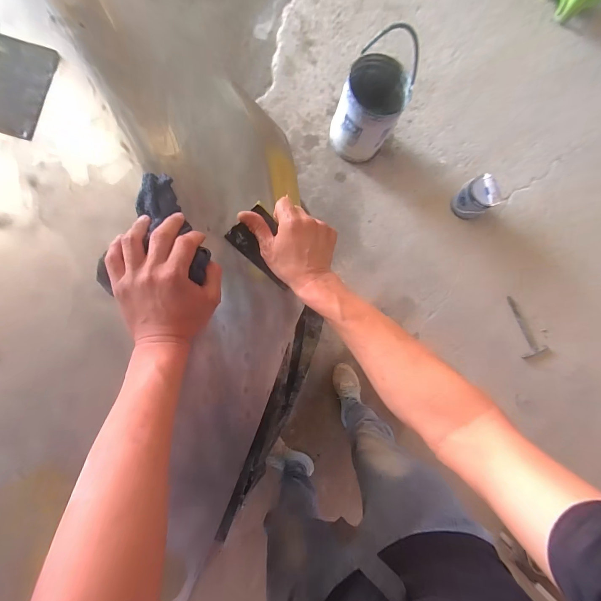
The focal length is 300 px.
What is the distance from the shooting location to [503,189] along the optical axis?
69.60 inches

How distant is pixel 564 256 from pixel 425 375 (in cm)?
176.4

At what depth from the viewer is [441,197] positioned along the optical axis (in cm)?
162.6

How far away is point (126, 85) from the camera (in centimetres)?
39.4

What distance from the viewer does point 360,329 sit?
1.224 feet

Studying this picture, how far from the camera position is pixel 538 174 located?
1.757 metres

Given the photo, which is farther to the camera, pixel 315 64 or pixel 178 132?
pixel 315 64

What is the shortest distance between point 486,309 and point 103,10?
1717 millimetres

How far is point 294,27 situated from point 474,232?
1.493 metres

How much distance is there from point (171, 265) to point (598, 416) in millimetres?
2171

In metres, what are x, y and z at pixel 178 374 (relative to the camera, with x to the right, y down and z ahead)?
(-0.129, 0.078, 0.318)

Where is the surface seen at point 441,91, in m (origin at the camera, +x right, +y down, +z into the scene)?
(0.820, -1.218, 1.758)

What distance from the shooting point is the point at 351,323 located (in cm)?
37.6

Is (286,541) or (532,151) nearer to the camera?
(286,541)

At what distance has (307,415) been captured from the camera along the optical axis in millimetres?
1449

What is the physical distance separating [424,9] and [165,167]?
2335 millimetres

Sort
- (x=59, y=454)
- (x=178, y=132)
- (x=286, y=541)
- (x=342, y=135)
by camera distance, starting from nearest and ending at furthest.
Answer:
1. (x=59, y=454)
2. (x=178, y=132)
3. (x=286, y=541)
4. (x=342, y=135)

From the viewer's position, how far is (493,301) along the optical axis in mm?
1556

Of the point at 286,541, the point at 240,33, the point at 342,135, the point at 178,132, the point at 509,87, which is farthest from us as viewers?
the point at 509,87

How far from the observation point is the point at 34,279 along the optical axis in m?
0.345

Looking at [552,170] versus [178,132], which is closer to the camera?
[178,132]

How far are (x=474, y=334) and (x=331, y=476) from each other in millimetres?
988

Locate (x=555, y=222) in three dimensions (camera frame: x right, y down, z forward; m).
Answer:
(1.405, -0.430, 1.659)
